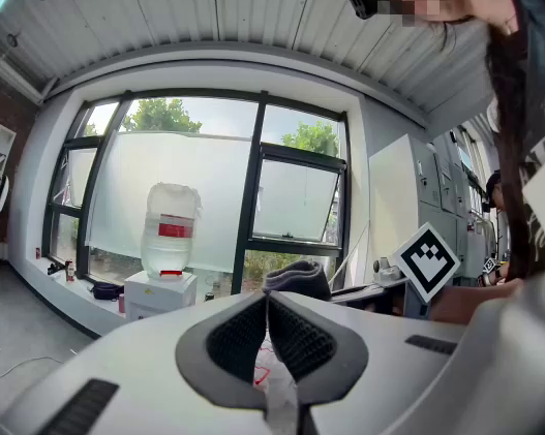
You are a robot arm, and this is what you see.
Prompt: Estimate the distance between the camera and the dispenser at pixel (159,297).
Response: 0.56 meters

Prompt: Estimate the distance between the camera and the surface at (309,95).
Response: 1.38 meters

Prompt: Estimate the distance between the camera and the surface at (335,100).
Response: 1.39 meters

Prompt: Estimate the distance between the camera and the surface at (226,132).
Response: 1.36 meters

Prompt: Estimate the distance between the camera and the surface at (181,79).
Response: 1.16 meters

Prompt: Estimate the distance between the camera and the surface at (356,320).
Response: 0.07 meters

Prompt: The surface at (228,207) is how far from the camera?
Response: 1.30 meters

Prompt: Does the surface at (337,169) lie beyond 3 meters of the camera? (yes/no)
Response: no

